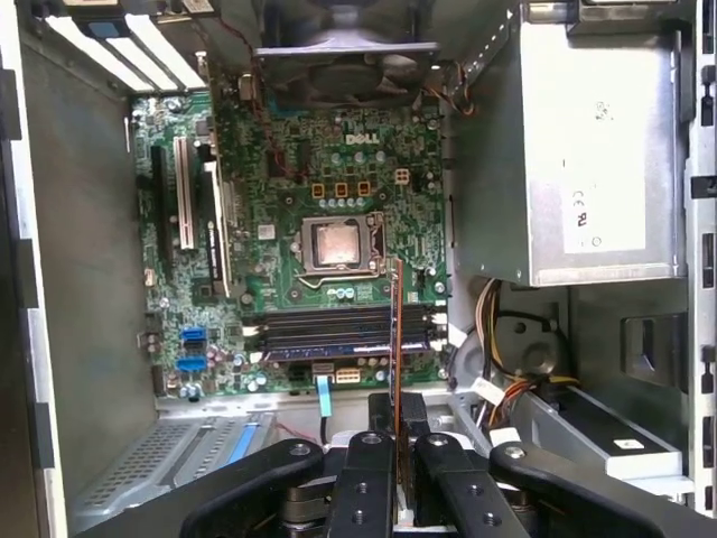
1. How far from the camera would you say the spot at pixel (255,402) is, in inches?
Around 15.0 inches.
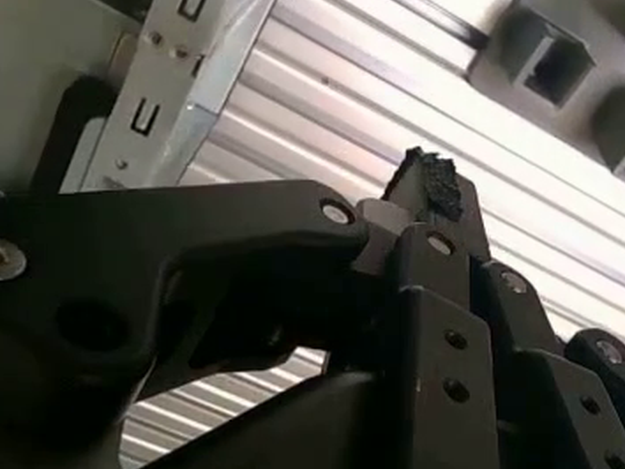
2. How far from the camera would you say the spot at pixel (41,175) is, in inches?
Around 8.7 inches.
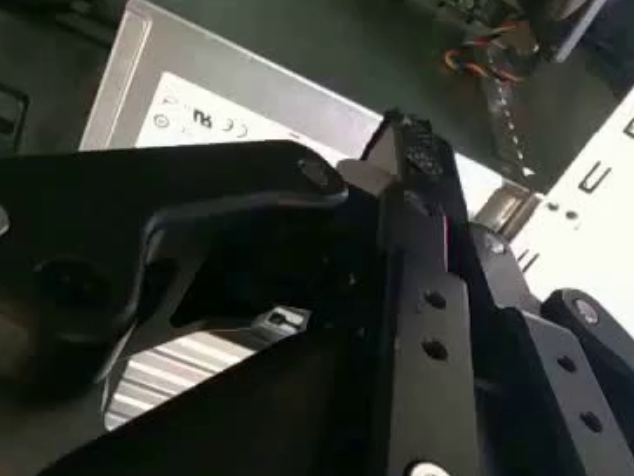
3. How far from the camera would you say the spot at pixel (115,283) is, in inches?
Around 2.9 inches.
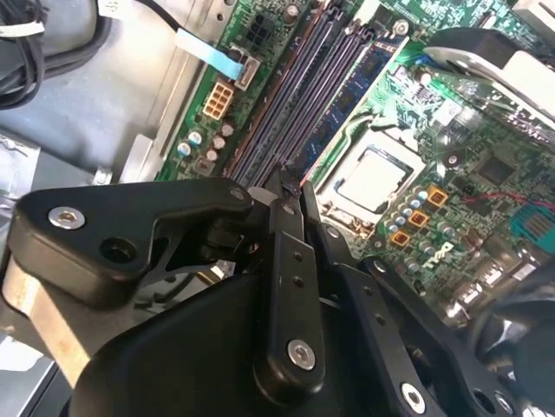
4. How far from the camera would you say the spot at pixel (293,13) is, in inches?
Around 6.6 inches.
